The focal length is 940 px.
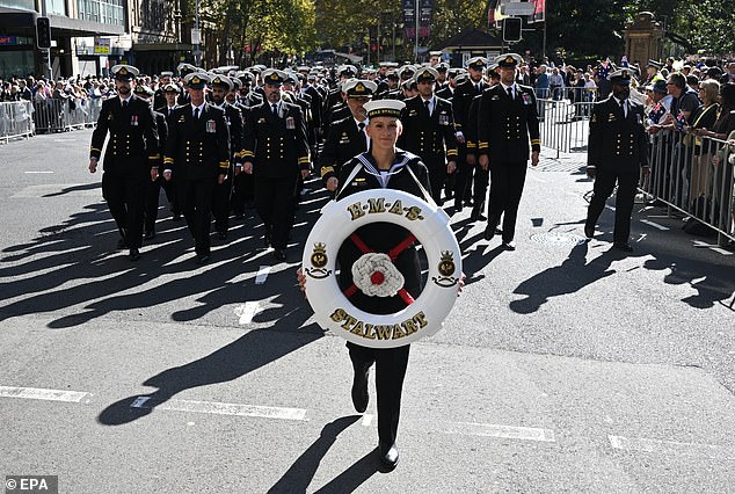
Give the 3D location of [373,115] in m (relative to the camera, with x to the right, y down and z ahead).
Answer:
(0.04, -0.77, 5.48)

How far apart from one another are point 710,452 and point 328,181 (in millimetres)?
3449

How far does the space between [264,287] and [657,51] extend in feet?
118

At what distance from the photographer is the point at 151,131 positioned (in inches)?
438

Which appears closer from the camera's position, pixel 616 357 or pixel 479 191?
pixel 616 357

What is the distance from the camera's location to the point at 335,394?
6.38 metres

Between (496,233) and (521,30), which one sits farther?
(521,30)

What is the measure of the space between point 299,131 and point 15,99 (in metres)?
24.5

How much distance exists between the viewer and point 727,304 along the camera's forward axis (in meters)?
8.91

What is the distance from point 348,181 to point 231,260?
5.65m

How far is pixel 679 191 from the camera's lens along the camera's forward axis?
13.3 metres

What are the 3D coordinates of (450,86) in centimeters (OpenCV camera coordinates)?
(139, -268, 1567)

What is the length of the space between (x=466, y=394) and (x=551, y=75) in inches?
1431

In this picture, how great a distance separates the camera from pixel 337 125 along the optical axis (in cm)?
979

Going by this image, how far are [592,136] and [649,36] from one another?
3123 centimetres

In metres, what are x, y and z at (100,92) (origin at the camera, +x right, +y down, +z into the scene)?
(-11.03, -6.39, 38.72)

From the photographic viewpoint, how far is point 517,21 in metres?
20.1

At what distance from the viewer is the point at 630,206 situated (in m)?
11.3

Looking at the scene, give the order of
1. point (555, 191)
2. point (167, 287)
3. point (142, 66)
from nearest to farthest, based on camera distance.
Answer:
point (167, 287), point (555, 191), point (142, 66)

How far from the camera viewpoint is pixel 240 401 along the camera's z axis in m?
6.21

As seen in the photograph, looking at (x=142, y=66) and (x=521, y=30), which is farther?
(x=142, y=66)

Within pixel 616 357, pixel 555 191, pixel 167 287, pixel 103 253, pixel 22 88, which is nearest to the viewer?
pixel 616 357

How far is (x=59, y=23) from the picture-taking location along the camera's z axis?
42594 mm
